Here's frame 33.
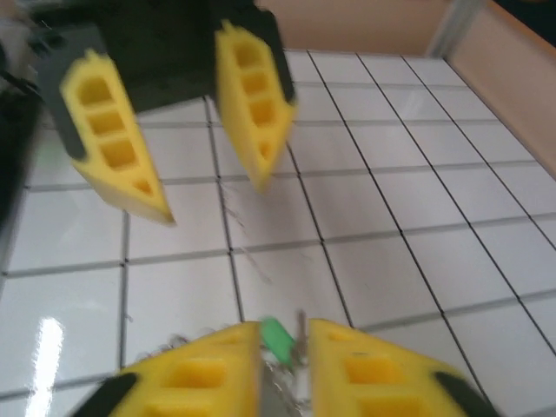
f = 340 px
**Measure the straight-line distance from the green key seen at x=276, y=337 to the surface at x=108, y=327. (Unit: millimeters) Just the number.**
141

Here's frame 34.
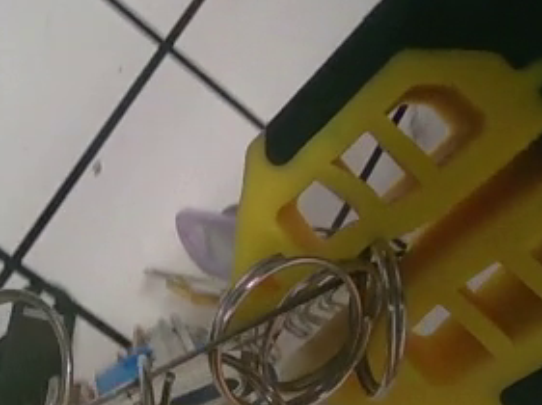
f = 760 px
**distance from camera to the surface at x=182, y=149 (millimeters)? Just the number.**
286

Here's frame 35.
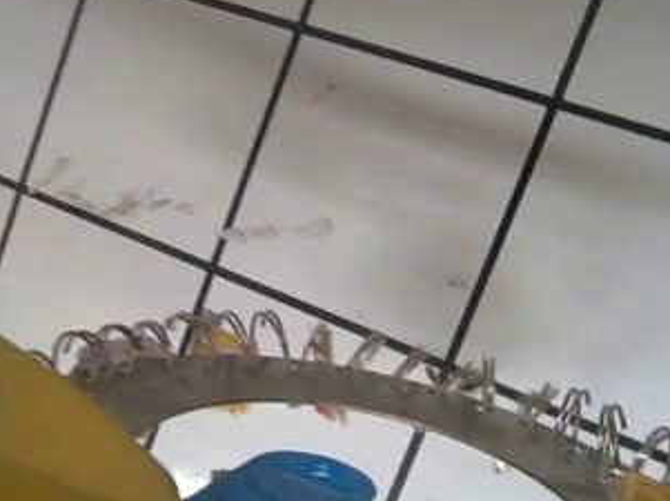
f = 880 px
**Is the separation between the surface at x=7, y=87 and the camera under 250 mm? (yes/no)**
no

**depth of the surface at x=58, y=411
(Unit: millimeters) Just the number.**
116

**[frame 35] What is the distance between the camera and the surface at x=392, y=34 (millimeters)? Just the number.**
339

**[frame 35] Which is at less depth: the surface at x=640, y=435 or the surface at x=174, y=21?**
surface at x=640, y=435

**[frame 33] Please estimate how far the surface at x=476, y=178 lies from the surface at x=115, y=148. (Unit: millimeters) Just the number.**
498

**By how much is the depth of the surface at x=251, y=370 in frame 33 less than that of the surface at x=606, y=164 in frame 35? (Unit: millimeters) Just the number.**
251

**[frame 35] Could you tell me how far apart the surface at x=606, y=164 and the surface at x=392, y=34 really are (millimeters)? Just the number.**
90

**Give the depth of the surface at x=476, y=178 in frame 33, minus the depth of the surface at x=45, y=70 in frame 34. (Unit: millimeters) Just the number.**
225

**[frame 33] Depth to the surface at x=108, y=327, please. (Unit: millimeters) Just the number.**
283

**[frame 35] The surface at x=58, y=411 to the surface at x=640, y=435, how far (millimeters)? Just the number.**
242

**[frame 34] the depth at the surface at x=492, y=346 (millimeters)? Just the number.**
113

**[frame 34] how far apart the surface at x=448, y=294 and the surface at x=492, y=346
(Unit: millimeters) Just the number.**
9

